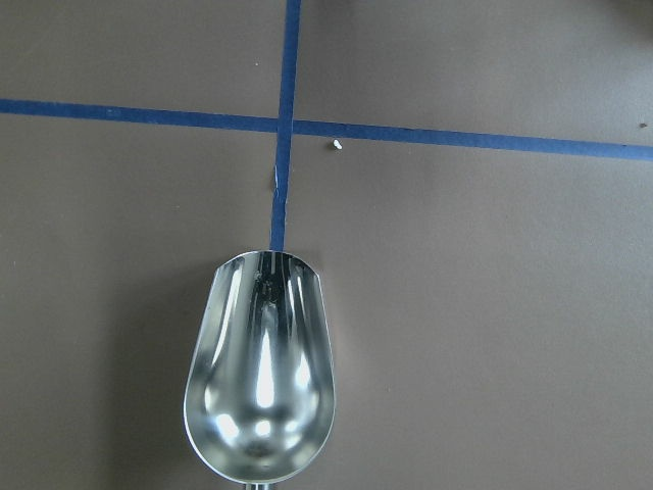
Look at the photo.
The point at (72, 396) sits 341 millimeters from the camera.
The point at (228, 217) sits 339 millimeters from the camera.
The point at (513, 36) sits 340 millimeters from the camera.
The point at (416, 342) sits 348 millimeters from the camera.
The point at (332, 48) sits 336 millimeters from the camera.
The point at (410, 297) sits 346 millimeters from the camera.
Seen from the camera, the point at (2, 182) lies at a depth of 332 millimeters.
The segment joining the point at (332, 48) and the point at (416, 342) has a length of 221 millimeters.
